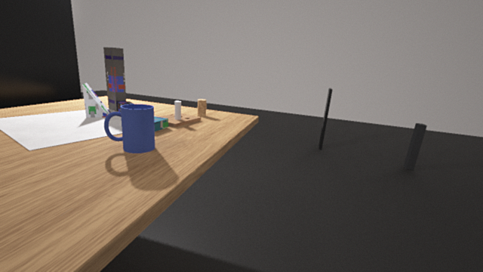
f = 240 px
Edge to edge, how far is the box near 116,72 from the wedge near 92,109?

Approx. 4.2 cm.

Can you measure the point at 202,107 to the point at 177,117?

Approx. 15.6 cm.

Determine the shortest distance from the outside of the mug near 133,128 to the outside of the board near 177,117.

Approx. 17.6 cm.

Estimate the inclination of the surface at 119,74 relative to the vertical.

Approx. 0°.

